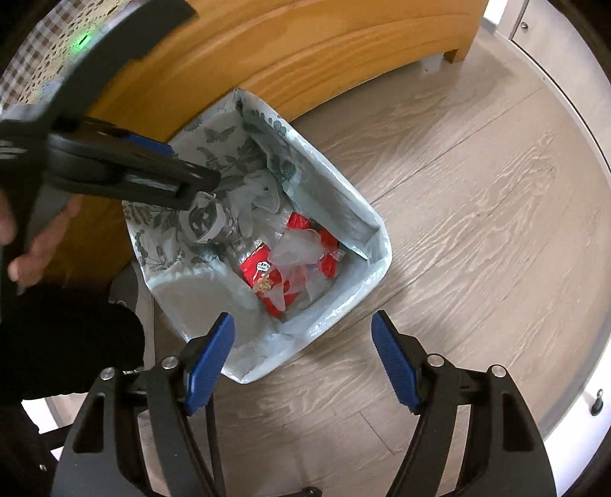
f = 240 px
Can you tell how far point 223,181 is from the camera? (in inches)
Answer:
13.1 in
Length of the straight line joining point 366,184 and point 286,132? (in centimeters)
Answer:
21.1 cm
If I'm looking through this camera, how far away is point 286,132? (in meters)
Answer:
0.194 m
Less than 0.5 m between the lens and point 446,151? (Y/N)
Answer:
Y
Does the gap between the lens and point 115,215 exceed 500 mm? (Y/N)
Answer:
N
